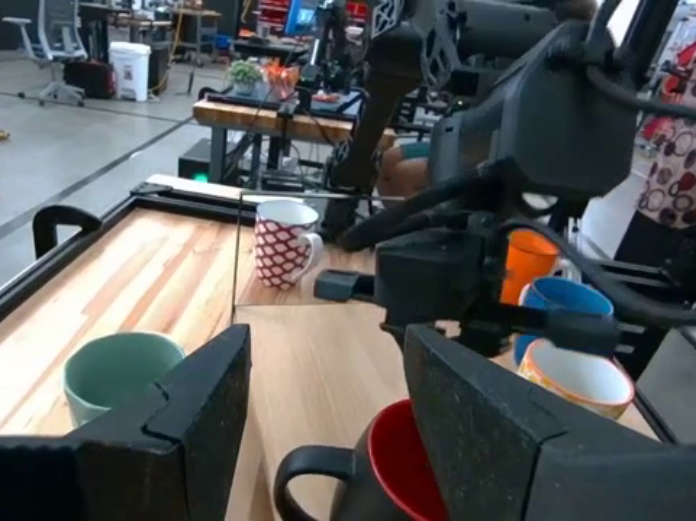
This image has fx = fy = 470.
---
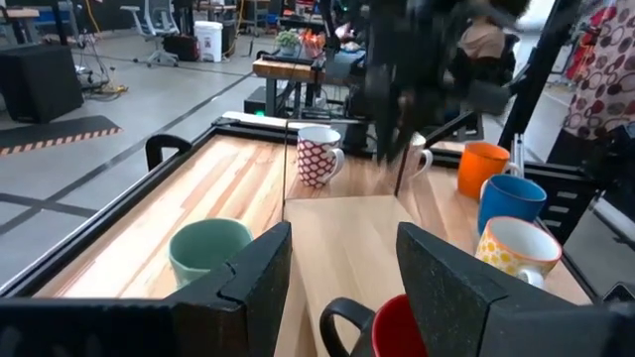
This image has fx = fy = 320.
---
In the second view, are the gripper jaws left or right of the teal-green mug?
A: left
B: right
B: right

